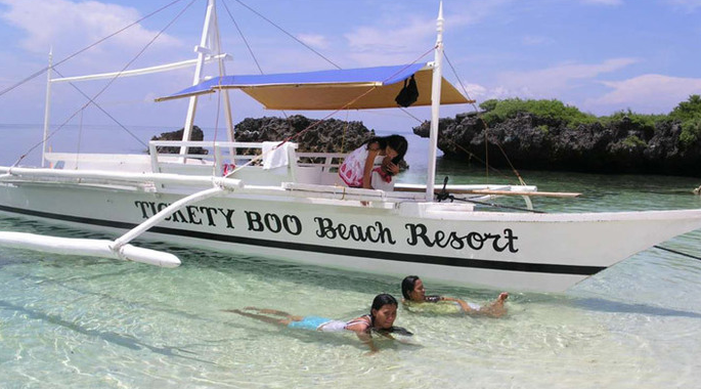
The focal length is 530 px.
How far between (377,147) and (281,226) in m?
1.80

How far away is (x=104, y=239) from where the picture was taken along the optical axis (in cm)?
977

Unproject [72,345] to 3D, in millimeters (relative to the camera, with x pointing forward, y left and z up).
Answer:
(5158, 2691, -1459)

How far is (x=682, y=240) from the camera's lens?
11.4 metres

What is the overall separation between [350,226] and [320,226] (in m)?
0.45

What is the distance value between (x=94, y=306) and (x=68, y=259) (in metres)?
2.74

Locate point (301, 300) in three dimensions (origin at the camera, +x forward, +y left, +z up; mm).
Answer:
(6750, 620, -1338)

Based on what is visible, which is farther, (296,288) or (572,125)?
(572,125)

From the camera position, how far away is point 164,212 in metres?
5.87

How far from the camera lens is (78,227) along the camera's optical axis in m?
10.2

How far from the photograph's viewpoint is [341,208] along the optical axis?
7199 mm

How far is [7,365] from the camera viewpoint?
15.4ft

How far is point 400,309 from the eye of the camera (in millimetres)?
6377

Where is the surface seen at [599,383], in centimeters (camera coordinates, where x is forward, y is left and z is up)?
(462, -214, -163)

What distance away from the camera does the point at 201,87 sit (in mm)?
8345

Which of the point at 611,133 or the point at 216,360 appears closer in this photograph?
the point at 216,360

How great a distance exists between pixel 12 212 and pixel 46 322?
678cm

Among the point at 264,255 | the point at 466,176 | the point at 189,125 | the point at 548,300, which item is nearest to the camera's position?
the point at 548,300

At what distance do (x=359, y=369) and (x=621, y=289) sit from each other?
4713 mm

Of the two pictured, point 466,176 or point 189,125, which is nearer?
point 189,125

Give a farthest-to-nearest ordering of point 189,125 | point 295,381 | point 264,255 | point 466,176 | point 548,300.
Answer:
1. point 466,176
2. point 189,125
3. point 264,255
4. point 548,300
5. point 295,381

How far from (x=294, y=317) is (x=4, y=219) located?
29.8ft

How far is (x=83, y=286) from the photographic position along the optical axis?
7.08 metres
